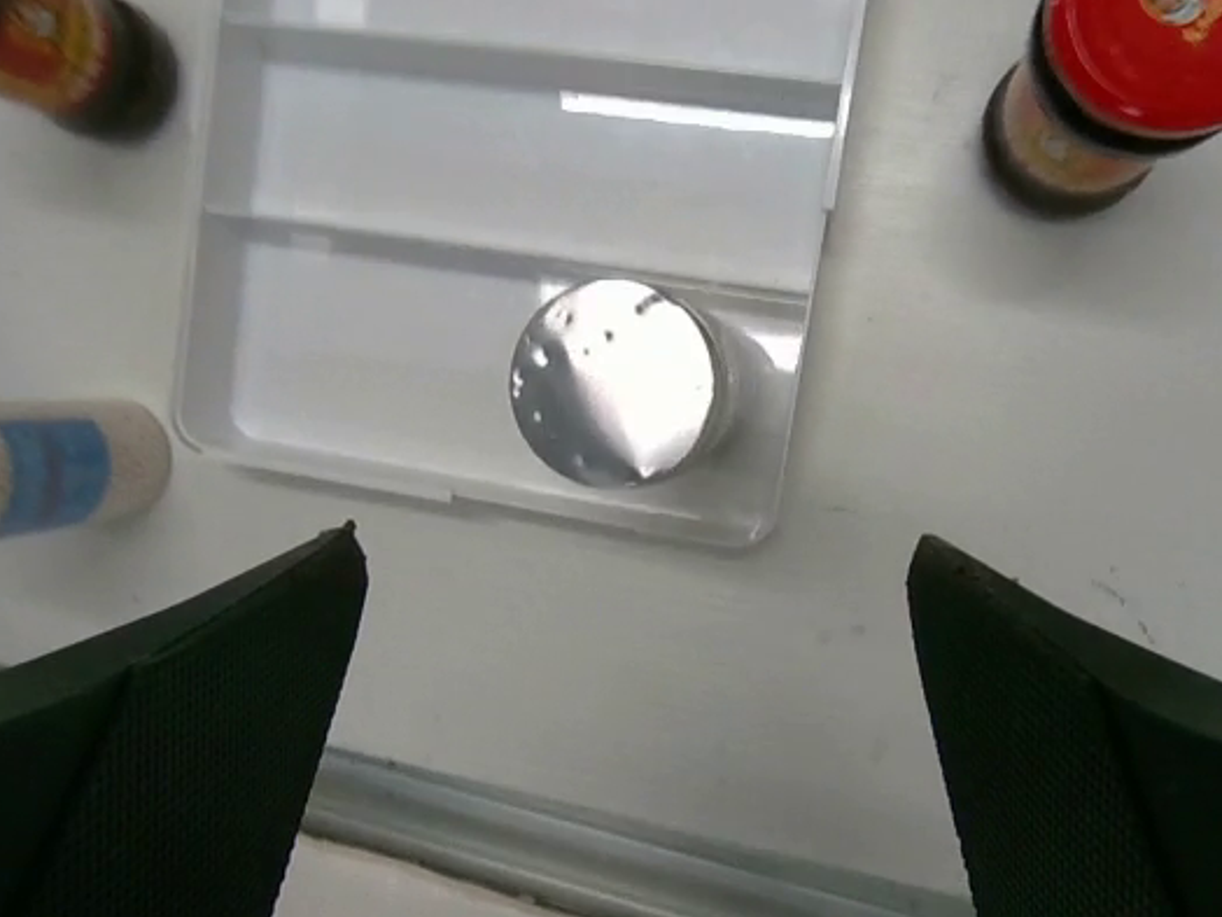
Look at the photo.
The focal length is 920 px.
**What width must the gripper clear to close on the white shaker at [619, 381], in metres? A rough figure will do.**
About 0.06 metres, judging by the image.

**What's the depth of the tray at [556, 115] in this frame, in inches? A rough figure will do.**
That's 16 inches.

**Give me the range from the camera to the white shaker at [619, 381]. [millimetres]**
Estimated at 245 millimetres.

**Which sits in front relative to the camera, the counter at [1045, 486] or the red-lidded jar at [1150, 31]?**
Looks like the red-lidded jar.

